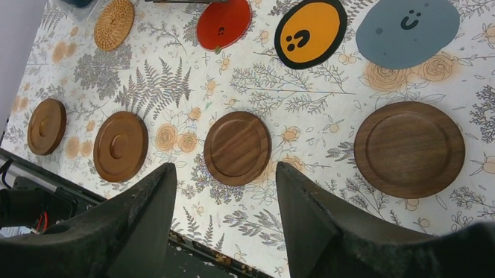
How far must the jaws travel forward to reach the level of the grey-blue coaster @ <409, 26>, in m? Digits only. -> 0.201
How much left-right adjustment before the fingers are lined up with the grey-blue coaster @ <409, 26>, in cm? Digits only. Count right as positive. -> +18.2
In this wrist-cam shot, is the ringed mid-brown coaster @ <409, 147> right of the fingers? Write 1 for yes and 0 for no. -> 1
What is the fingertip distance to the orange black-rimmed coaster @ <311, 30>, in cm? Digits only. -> 27.6
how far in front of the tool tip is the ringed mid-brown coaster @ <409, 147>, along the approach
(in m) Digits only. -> 0.093
